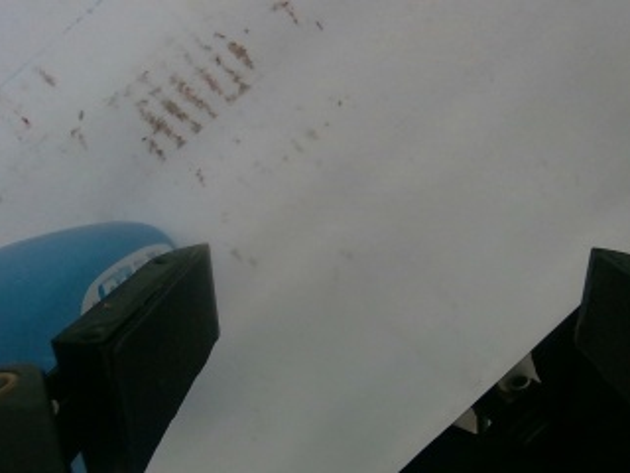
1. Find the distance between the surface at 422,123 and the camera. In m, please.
0.235
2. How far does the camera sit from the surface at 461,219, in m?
0.242
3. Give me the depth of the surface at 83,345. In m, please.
0.063
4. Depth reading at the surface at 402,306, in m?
0.246
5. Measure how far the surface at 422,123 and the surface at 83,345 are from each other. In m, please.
0.211
